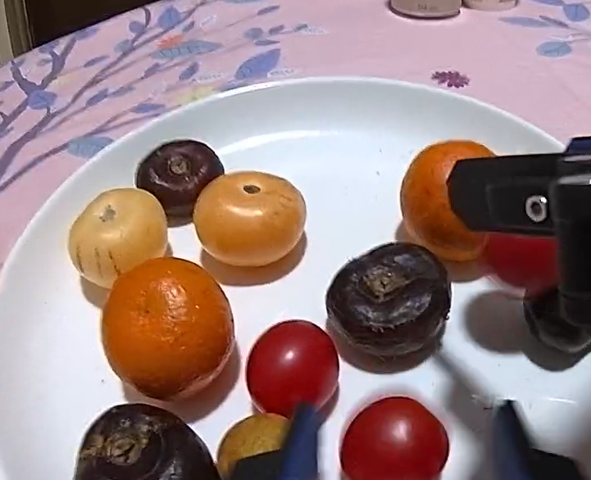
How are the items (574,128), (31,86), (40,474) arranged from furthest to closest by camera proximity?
(31,86) > (574,128) > (40,474)

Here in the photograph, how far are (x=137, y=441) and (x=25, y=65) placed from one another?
47.9 cm

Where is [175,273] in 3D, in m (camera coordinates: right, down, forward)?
(-0.038, 0.010, 0.155)

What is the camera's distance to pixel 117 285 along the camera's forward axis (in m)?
0.155

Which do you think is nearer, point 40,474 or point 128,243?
point 40,474

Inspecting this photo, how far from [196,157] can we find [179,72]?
0.598 feet

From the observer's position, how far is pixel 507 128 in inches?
8.65

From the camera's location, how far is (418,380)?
0.523ft

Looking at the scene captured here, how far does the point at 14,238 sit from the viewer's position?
0.842 ft

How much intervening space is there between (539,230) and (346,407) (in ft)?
0.290

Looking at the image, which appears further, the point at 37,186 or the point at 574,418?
the point at 37,186

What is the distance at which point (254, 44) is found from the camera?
1.299 feet

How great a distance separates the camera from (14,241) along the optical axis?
0.255m

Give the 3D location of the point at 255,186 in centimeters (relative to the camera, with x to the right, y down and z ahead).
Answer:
(-1.6, -2.1, 19.6)

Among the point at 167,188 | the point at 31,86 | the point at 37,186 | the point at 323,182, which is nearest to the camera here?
the point at 167,188

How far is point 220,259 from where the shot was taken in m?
0.192

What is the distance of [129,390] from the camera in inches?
6.70

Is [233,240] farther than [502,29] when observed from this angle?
No

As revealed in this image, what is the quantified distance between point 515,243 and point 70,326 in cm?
17.0

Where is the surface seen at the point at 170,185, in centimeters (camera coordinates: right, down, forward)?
(-5.6, -2.4, 21.9)

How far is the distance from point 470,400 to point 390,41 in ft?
1.019

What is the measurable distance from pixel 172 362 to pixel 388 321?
0.068 meters

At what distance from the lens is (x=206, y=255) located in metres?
0.213
